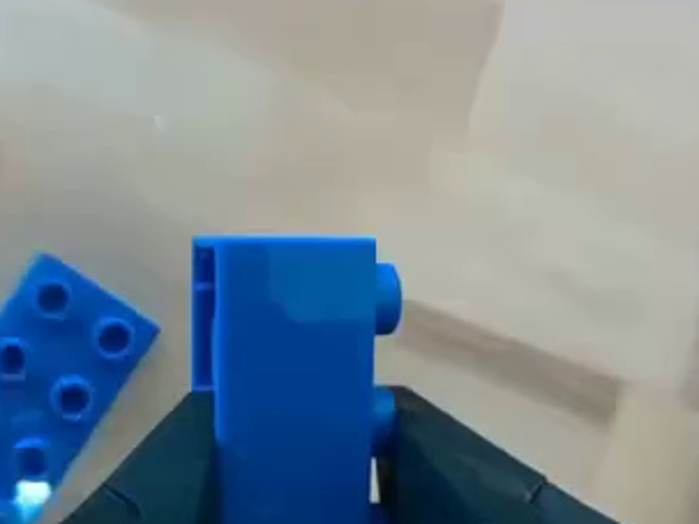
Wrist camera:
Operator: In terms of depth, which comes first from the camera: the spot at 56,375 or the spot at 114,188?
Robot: spot at 56,375
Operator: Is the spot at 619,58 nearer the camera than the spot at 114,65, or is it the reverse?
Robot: spot at 114,65
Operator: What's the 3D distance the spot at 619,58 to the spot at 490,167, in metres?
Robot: 0.052
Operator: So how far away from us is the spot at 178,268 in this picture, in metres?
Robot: 0.191
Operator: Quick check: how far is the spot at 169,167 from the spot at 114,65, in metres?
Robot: 0.029
